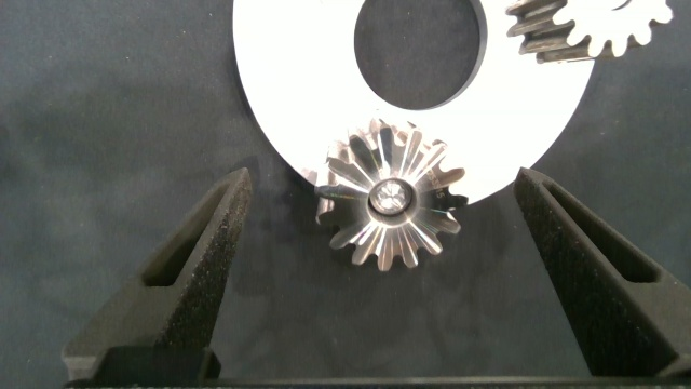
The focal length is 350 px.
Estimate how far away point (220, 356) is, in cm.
17.6
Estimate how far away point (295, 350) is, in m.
0.178
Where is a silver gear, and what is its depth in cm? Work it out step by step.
Position in the image: (387, 200)
Edges: (375, 255), (408, 126)
Size in pixels = sqrt((408 - 375)^2 + (255 - 126)^2) = 133 px
Real size ≈ 4.4 cm
Depth = focal length * real size / size in pixels = 350 * 4.4 / 133 = 11.6 cm
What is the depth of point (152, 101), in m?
0.139
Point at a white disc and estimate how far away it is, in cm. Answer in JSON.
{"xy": [500, 123], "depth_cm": 14.2}
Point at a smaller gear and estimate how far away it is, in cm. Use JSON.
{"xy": [577, 30], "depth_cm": 10.8}
